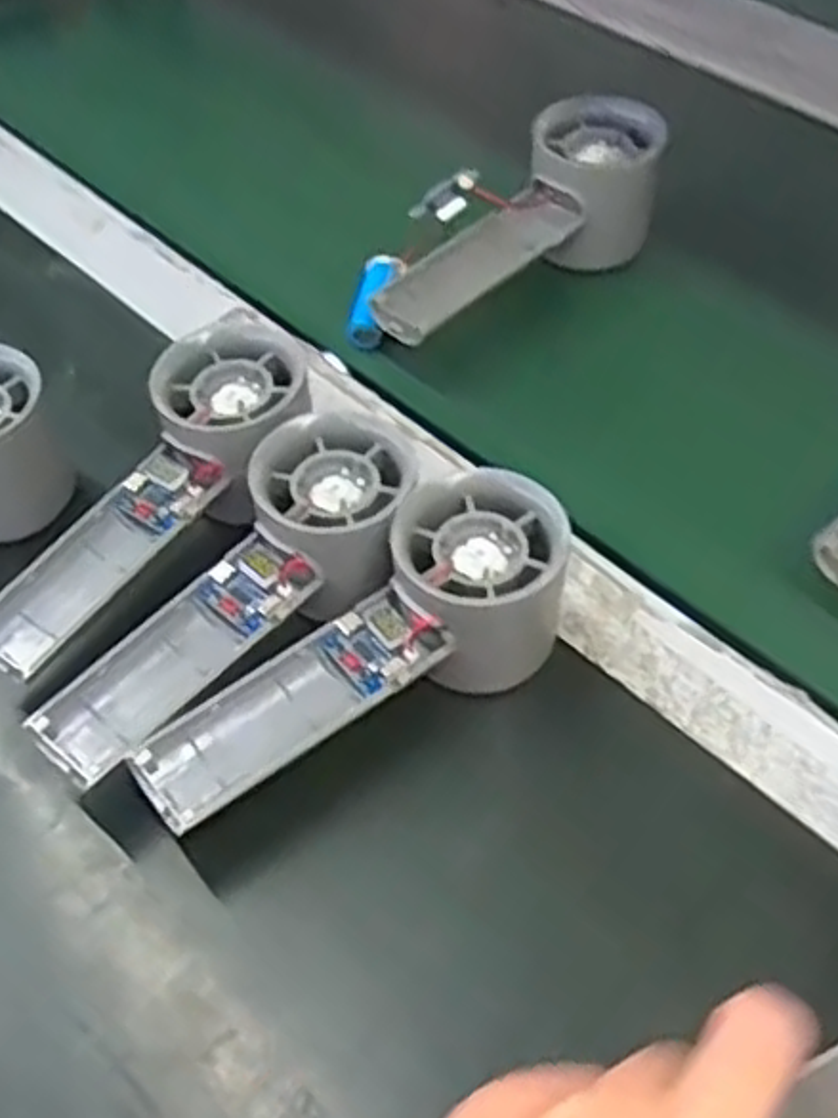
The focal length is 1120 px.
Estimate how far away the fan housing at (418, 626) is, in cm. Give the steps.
Endpoints: (178, 838), (552, 492)
Physical size ≈ 17.2 cm
Size in pixels = √((552 - 178)² + (838 - 492)²) = 510 px
Depth = focal length · physical size / size in pixels = 1120 · 17.2 / 510 = 37.8 cm
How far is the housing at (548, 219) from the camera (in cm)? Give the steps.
Endpoints: (370, 298), (657, 187)
Physical size ≈ 13.9 cm
Size in pixels = √((657 - 370)² + (298 - 187)²) = 308 px
Depth = focal length · physical size / size in pixels = 1120 · 13.9 / 308 = 50.5 cm
